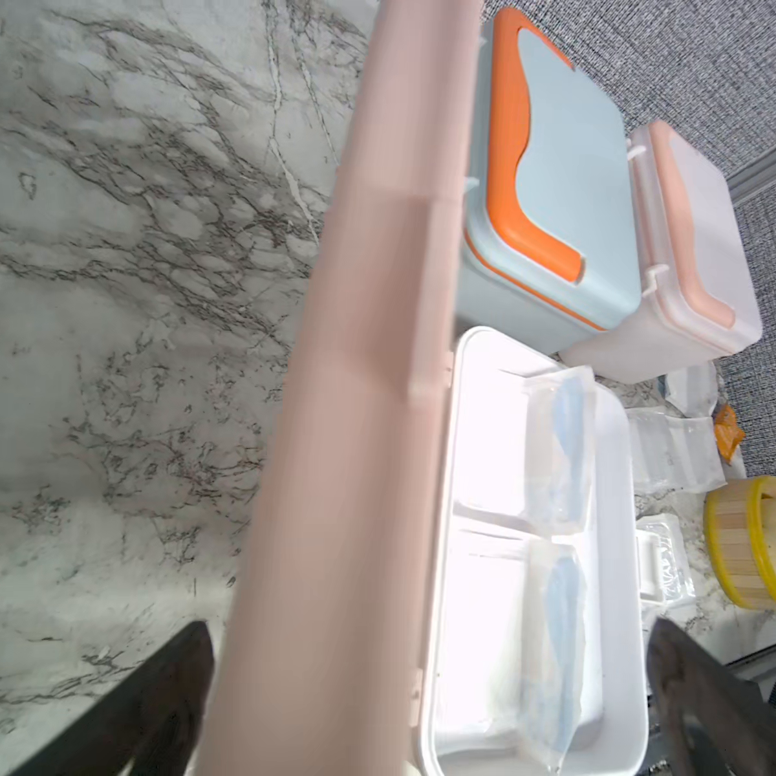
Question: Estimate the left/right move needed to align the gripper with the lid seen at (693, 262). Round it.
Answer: 25 cm right

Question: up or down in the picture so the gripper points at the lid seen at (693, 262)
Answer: up

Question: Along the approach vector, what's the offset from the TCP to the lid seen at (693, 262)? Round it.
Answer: 33 cm

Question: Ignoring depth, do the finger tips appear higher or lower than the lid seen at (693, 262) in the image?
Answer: lower

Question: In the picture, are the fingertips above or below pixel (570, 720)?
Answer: above

